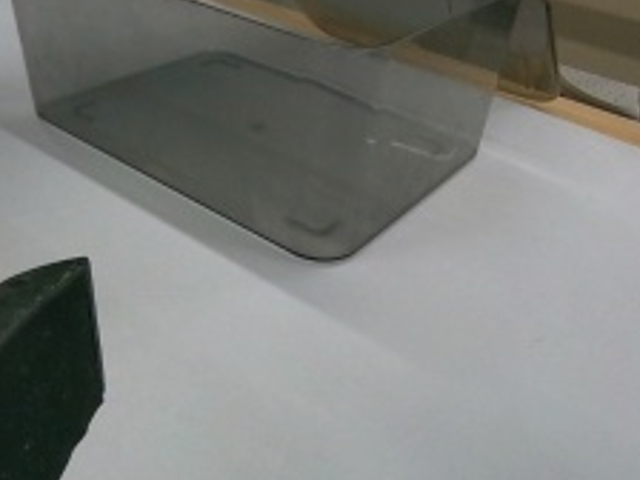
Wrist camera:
What's the range from the camera to the box lid at pixel (x=395, y=7), in cm?
38.0 cm
Camera-to-point (x=1, y=52) range, in cm?
43.7 cm
In this photo, does point (x=590, y=41) lie less than 300 cm from the point the shot was taken from? (Y/N)
Y
What distance separates point (x=35, y=398) from the camera, in cm?
7.3 cm
How far does the camera sit from point (x=467, y=447), in cm?
20.5 cm
Guess how far point (x=504, y=15) is from the lens. Report lengths in cm.
30.4 cm
Which one is less deep in the scene, point (x=210, y=424) or point (x=572, y=118)?
point (x=210, y=424)
